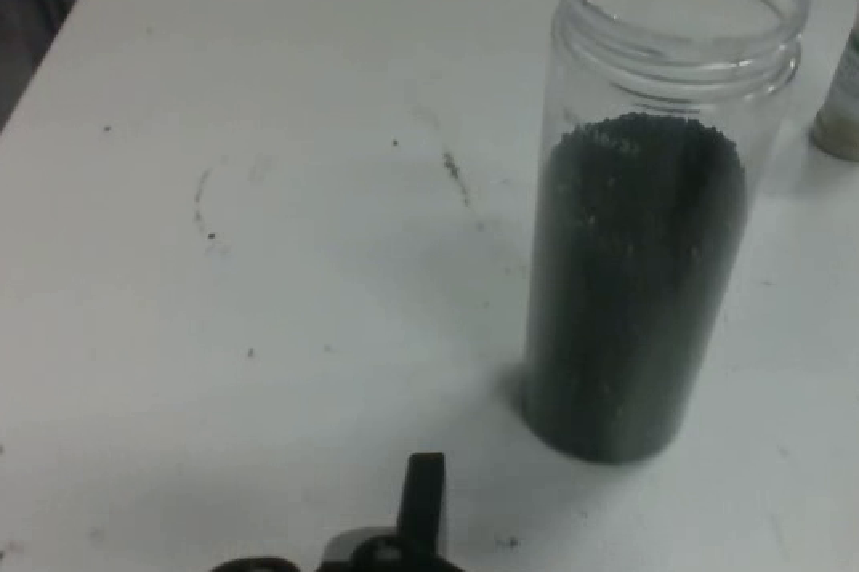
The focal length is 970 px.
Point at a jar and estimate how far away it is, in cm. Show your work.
Position in the image: (680, 20)
Opposite edges: (541, 171), (748, 208)
Size in the image = √((748 − 541)² + (208 − 171)²) = 210 px
Actual size ≈ 5.9 cm
Depth = focal length × actual size / size in the image = 970 × 5.9 / 210 = 27.3 cm
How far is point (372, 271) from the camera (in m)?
0.415
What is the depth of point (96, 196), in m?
0.440
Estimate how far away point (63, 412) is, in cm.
36.3
